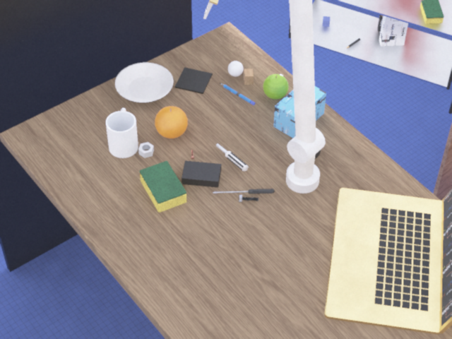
Prompt: please estimate depth for the box at (201, 174)
Roughly is fine.
Response: around 2.2 m

Prompt: what is distance of the screwdriver at (234, 158) to the camera
Roughly is fine.
Response: around 2.2 m

Prompt: How far from the camera would you say the surface at (441, 281) is? Roughly is fine.
Response: around 2.0 m

